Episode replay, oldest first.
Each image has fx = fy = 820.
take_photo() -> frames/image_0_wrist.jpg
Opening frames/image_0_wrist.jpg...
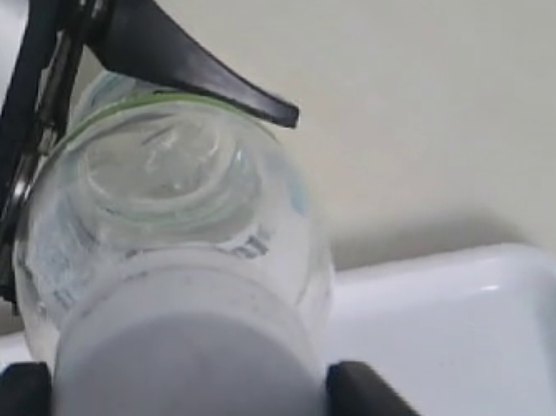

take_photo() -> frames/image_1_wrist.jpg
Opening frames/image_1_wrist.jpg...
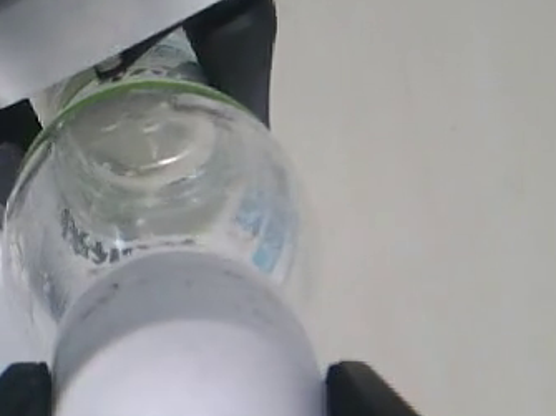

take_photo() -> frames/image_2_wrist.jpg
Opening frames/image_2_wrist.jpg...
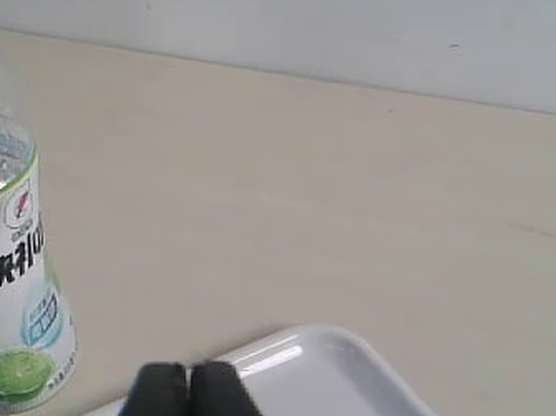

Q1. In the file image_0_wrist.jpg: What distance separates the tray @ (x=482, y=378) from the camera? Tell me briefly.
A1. I'd say 337 mm.

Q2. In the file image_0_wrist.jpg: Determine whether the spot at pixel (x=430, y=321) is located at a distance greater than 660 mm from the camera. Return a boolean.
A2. false

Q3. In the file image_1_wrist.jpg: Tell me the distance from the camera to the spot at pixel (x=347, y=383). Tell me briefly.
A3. Its depth is about 110 mm.

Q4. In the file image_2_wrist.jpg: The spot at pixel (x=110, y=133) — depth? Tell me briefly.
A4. Roughly 594 mm from the viewpoint.

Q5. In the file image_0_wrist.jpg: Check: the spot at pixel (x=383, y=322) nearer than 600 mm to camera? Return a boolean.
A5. true

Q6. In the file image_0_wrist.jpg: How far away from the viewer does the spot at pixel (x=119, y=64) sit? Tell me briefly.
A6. Roughly 227 mm.

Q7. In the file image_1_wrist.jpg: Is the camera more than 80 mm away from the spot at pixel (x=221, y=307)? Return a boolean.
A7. true

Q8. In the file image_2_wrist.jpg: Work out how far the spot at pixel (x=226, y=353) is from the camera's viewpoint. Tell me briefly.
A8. That's 434 mm.

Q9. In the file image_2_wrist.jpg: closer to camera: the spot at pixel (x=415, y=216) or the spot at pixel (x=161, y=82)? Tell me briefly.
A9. The spot at pixel (x=415, y=216), I think.

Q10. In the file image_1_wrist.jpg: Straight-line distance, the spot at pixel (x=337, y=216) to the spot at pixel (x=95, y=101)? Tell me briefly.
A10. I'd say 202 mm.

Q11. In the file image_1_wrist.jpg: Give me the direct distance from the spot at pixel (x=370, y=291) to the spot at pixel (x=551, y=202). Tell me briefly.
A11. That's roughly 98 mm.

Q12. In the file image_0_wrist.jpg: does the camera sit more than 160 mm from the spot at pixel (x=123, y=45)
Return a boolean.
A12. true

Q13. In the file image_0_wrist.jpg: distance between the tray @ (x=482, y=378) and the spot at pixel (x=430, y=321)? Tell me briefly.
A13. Estimated: 30 mm.

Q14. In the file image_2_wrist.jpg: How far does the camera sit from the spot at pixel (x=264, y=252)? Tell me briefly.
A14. I'd estimate 496 mm.

